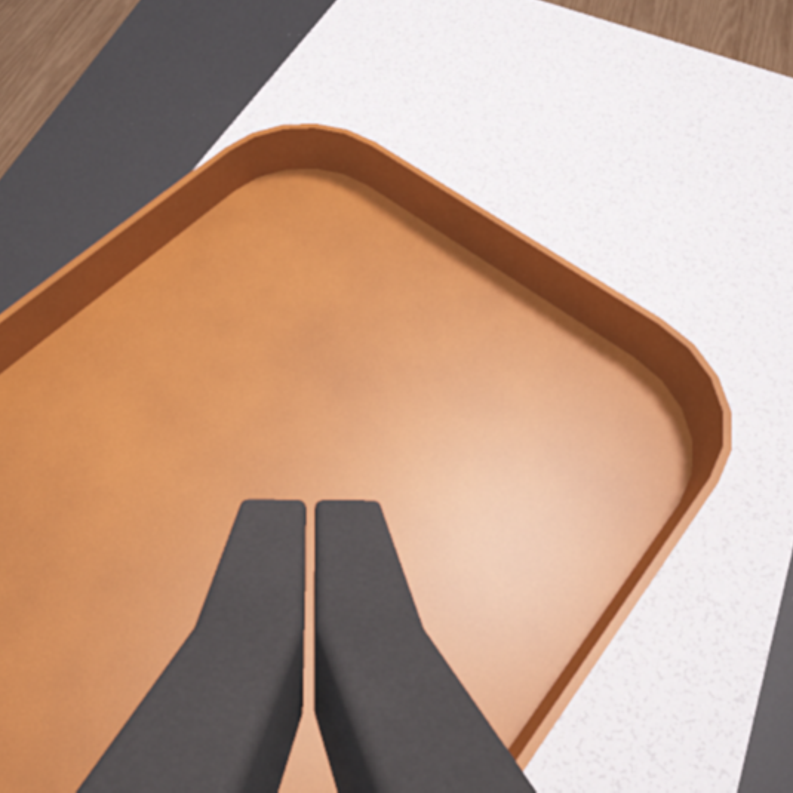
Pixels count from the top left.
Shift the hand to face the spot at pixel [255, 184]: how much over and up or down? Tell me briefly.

2.7 cm to the left and 4.0 cm up should do it.

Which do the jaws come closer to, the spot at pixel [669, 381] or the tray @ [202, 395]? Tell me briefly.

The closer one is the tray @ [202, 395].

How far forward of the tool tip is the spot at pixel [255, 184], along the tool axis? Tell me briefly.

About 27.6 cm along the axis.

